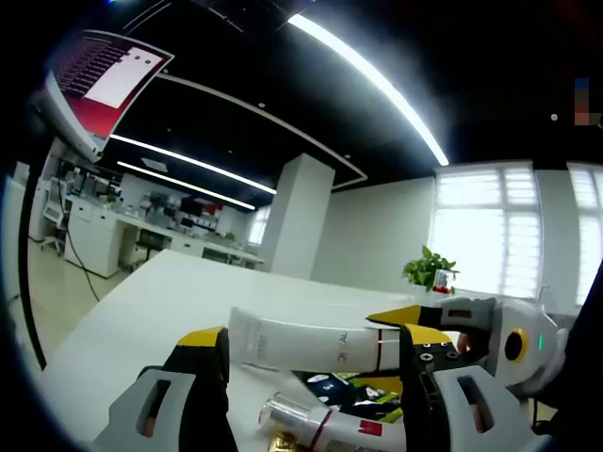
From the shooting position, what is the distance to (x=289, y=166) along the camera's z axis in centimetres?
364.3

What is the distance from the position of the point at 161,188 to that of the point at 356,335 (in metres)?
6.508

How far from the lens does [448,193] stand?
2.432 meters

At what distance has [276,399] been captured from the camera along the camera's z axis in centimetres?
13.1

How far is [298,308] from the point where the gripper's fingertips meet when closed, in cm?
40.0

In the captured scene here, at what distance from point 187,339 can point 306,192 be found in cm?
341.9

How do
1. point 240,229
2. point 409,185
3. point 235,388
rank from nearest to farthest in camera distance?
point 235,388
point 409,185
point 240,229

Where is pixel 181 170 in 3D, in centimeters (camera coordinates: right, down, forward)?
(-375.5, -195.1, 468.8)

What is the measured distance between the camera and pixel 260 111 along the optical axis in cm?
232.5

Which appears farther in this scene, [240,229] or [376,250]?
[240,229]

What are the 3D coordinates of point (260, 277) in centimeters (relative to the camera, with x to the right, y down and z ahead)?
(-23.1, 18.2, 89.3)

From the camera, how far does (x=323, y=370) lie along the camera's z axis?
0.148 meters

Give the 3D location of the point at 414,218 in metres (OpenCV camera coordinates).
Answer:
(1.642, -0.302, 2.864)

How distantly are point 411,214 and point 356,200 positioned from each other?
54.67 inches

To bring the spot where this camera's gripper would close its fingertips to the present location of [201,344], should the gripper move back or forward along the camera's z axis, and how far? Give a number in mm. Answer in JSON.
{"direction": "back", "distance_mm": 49}

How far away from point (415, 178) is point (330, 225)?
7.183ft

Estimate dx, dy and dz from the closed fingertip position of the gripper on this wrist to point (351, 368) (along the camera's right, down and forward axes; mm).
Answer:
(39, 64, 21)

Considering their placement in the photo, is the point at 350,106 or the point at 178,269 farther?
the point at 350,106

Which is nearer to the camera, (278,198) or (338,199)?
(278,198)

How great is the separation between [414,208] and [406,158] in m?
0.842

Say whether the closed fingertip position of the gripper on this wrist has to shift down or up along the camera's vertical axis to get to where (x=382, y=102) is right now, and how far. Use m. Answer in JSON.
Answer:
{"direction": "up", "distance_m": 1.735}

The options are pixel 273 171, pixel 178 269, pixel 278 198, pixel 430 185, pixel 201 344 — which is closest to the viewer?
pixel 201 344

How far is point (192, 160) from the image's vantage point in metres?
4.057

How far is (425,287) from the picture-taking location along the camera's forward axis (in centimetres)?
99.7

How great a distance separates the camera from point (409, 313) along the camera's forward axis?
15.6 centimetres

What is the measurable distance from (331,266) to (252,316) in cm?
398.5

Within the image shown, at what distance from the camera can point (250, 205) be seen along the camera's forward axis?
5.444m
